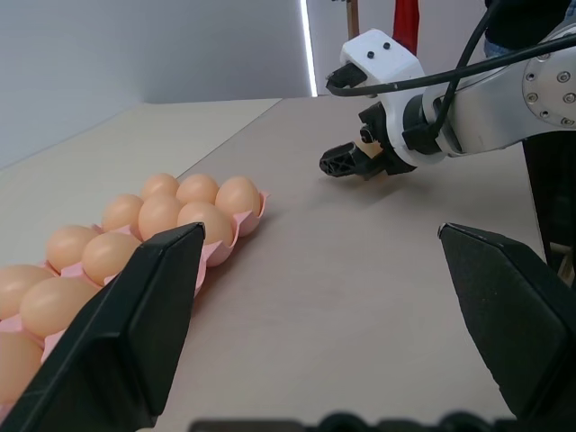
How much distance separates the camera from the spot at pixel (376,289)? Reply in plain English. Looks like 23.6 centimetres.
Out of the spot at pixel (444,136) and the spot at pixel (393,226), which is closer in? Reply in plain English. Going with the spot at pixel (444,136).
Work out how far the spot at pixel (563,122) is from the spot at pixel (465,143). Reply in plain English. ~5.7 centimetres
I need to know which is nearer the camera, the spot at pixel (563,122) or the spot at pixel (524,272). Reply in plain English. the spot at pixel (524,272)
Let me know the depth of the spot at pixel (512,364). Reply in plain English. I'd say 7.1 centimetres.
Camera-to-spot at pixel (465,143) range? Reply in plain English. Its depth is about 24.9 centimetres.
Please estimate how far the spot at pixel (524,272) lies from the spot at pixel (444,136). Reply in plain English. Somewhere around 20.4 centimetres.
